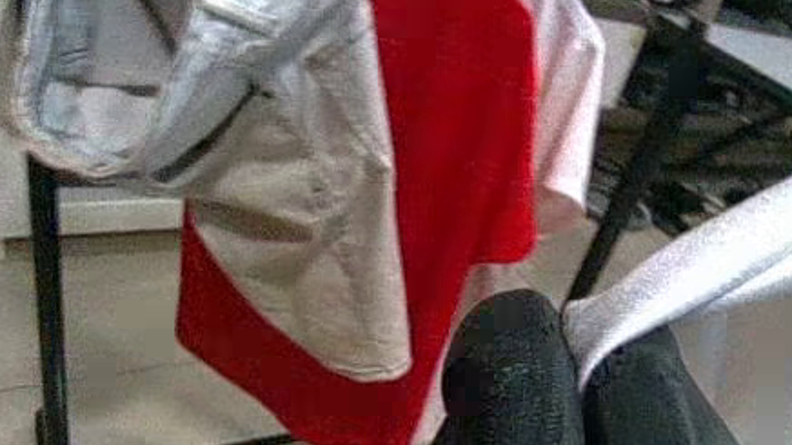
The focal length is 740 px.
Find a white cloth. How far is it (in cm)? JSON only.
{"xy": [258, 120], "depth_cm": 59.9}
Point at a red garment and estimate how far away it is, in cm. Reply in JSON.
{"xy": [455, 35], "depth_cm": 63.8}
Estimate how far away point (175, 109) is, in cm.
52.2
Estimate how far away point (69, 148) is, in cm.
54.7
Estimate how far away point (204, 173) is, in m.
0.629
